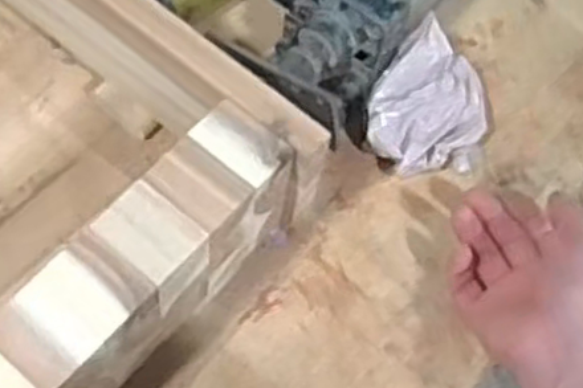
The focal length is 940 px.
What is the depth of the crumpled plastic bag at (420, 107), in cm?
62.7
